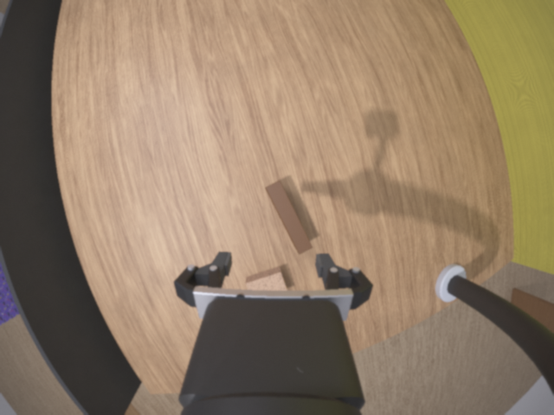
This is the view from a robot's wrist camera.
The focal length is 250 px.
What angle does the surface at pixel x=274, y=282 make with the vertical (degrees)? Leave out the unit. 90
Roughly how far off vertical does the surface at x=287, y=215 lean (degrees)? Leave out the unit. 90
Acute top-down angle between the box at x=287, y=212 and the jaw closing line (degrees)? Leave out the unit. 62
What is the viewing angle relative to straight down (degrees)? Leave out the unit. 6
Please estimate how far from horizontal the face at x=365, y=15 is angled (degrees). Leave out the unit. 0
